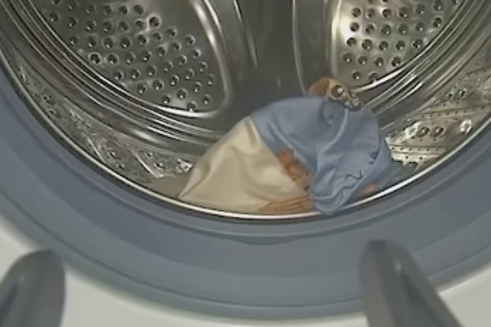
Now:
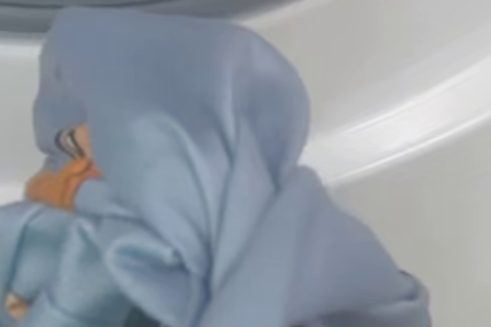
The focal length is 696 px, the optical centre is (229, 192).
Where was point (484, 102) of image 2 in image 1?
out of view
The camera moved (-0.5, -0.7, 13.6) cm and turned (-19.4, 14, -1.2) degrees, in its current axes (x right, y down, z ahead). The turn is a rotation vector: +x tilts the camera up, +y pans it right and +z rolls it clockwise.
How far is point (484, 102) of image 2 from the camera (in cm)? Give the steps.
In image 1: out of view, so can't triangulate
Depth by eye ~ 25.4 cm
